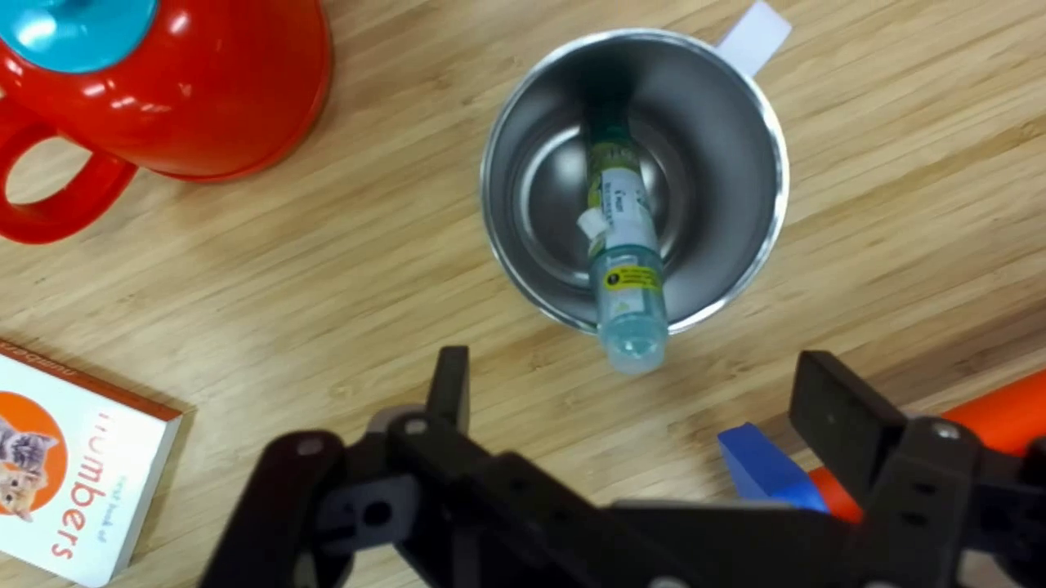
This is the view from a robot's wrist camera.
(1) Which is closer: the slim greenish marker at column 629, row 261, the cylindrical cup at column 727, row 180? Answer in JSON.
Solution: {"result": "slim greenish marker"}
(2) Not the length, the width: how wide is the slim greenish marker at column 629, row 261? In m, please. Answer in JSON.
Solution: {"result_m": 0.020}
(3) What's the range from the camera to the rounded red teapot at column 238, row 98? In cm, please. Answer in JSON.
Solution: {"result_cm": 20.9}
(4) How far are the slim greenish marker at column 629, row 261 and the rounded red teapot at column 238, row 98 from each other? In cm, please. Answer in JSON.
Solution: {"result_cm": 14.9}
